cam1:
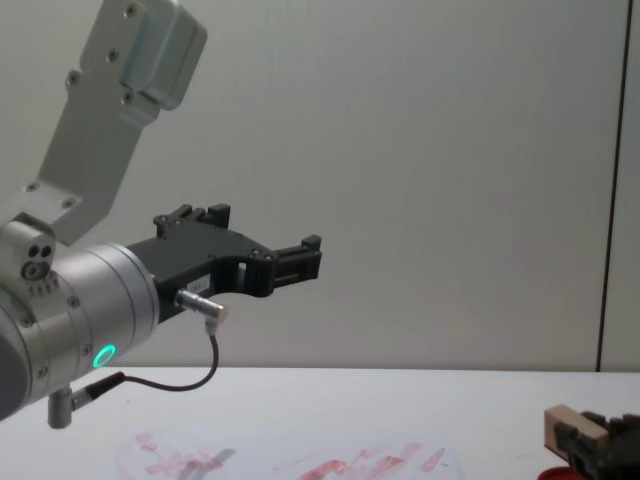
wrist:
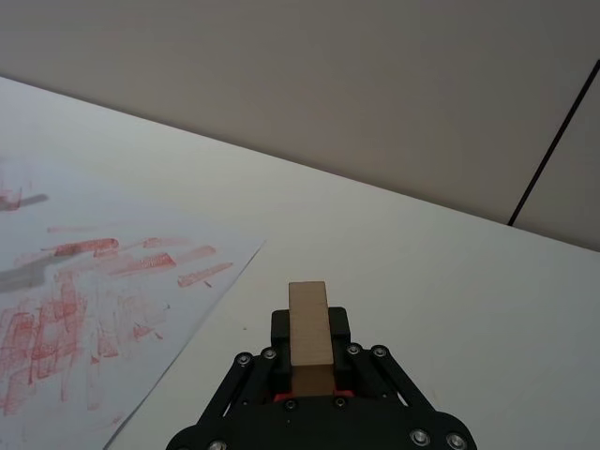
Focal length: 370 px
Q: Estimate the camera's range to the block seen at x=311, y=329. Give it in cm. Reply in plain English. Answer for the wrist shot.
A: Looks like 15.4 centimeters.
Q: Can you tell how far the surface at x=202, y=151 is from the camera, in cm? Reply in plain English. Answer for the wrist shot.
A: 42.0 centimeters or so.
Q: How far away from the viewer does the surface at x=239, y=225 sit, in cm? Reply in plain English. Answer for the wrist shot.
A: About 32.5 centimeters.
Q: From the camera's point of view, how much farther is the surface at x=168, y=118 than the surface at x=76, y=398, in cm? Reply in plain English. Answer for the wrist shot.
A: Around 27.1 centimeters, I think.
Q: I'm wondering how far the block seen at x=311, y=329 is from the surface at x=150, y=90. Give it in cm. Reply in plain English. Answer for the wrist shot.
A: About 40.8 centimeters, straight-line.
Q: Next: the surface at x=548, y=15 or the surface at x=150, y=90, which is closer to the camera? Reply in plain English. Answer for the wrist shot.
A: I'd say the surface at x=548, y=15.
